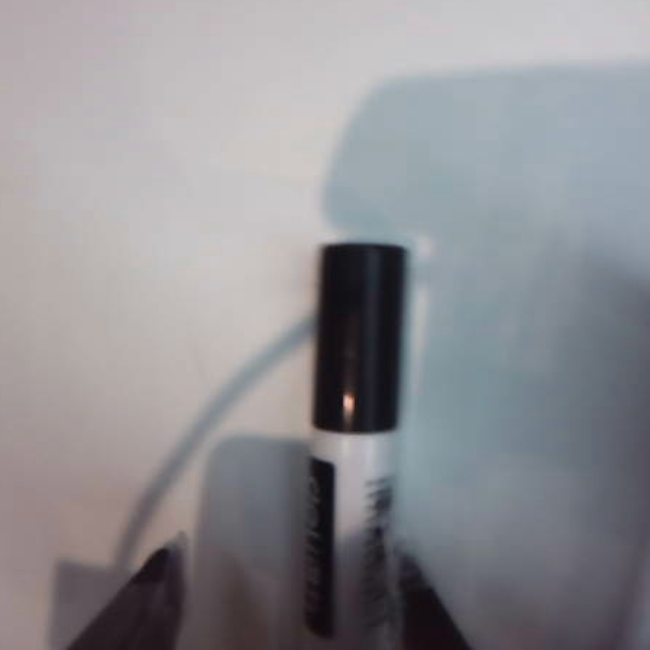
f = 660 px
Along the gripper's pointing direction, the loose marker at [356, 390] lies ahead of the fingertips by 0.023 m.
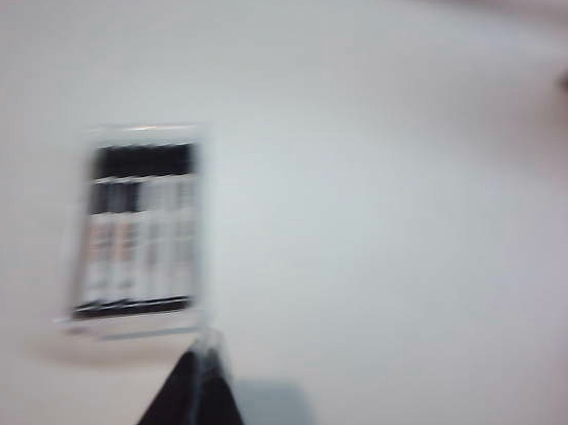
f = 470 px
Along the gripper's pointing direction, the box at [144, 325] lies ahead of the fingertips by 0.176 m.
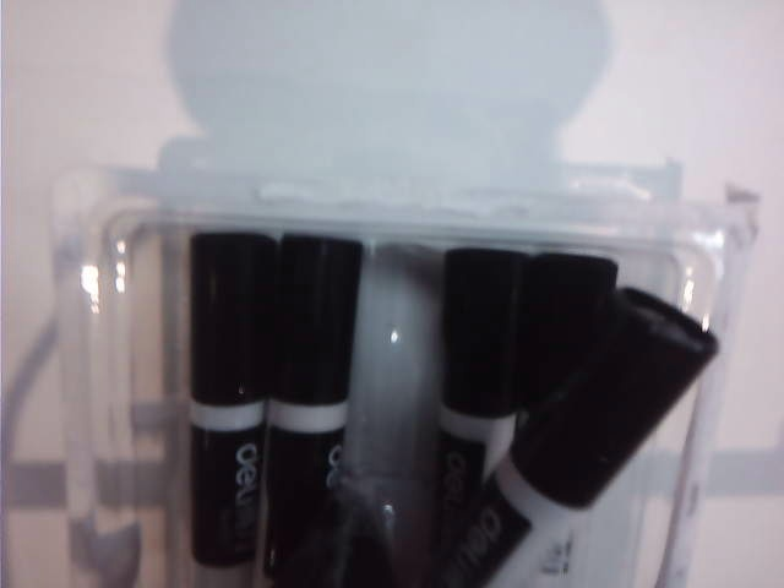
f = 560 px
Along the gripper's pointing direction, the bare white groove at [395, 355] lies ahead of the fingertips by 0.033 m.
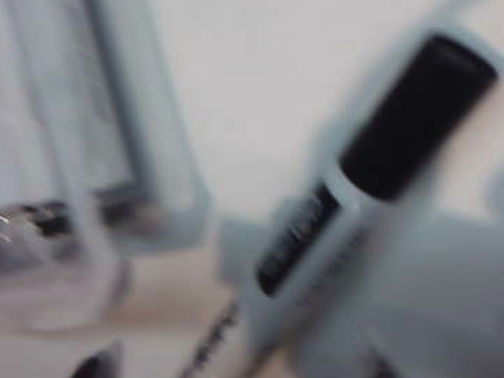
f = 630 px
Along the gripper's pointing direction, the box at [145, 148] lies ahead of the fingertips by 0.074 m.
